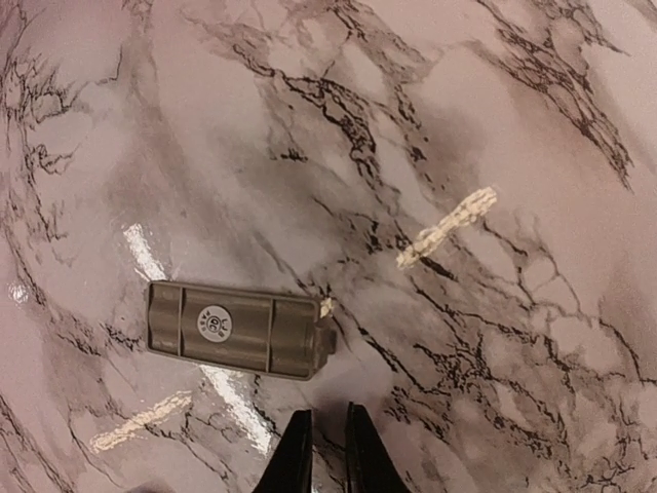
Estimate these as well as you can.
please estimate depth for the surface at (x=563, y=356)
Options: 8.9 centimeters | 17.5 centimeters | 34.6 centimeters | 68.4 centimeters
8.9 centimeters
how far is the surface at (x=563, y=356) from the surface at (x=183, y=140) in real life
Options: 14.1 centimeters | 26.7 centimeters | 7.4 centimeters
14.1 centimeters
Guess how far the surface at (x=183, y=140) is from the lens.
Options: 7.7 centimeters | 5.5 centimeters | 15.1 centimeters | 10.7 centimeters
10.7 centimeters
Where along the depth axis is the surface at (x=308, y=128), counting from the camera?
Options: 20.4 centimeters | 10.2 centimeters | 40.8 centimeters
10.2 centimeters
Compute the depth of the surface at (x=431, y=302) in camera coordinates.
Options: 4.7 centimeters | 13.6 centimeters | 6.7 centimeters | 9.5 centimeters
9.5 centimeters
Give the depth of the surface at (x=221, y=353) relative to the camera.
Options: 10.2 centimeters | 32.1 centimeters | 14.9 centimeters | 21.9 centimeters
10.2 centimeters
Compute the norm of the vector from the surface at (x=431, y=302) to the surface at (x=221, y=353).
Options: 6.4 centimeters | 3.1 centimeters
6.4 centimeters
I need the actual distance from the surface at (x=351, y=98) to the surface at (x=308, y=128), not the on-screen one.
Options: 3.1 centimeters | 1.6 centimeters
1.6 centimeters
